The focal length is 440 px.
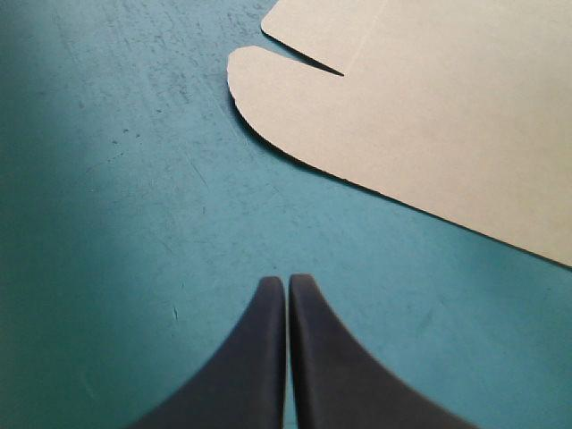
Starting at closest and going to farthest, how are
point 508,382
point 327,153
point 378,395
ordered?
point 378,395, point 508,382, point 327,153

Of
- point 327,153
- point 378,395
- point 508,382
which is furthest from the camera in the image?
point 327,153

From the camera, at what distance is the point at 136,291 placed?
26.1 cm

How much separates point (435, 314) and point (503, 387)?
4.9 cm

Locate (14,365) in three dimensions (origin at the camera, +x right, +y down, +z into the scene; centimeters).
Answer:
(-14.1, 9.1, 23.4)

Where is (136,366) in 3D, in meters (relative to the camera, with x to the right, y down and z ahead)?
(-0.078, 0.093, 0.237)

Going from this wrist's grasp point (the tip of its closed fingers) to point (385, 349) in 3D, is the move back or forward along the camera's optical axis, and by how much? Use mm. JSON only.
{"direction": "forward", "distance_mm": 130}

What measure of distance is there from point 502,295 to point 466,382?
6.1cm

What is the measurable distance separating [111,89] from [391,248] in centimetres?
24.9

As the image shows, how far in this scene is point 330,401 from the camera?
6.4cm

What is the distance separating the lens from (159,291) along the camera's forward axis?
26.1cm

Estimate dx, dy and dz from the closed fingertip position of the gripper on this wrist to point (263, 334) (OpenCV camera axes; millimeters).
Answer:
(-5, -4, -34)

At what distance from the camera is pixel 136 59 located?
1.248 feet

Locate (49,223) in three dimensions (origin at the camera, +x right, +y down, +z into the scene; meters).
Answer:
(-0.148, 0.020, 0.284)

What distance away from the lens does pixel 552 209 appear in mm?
311

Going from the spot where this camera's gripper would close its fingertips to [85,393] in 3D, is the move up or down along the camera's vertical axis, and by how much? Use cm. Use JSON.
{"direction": "down", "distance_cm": 7.2}

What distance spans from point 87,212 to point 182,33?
199mm

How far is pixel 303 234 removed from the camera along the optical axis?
0.950 ft

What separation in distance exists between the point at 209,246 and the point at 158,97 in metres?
0.143

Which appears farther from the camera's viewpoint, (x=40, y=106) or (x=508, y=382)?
(x=40, y=106)

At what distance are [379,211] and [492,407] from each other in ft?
0.423

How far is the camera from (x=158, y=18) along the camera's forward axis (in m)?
0.417

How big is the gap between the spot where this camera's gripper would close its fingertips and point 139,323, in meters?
0.159

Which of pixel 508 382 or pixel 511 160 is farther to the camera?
pixel 511 160

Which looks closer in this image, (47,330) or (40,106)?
(47,330)

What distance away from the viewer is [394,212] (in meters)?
0.304

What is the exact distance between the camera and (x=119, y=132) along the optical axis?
1.087ft
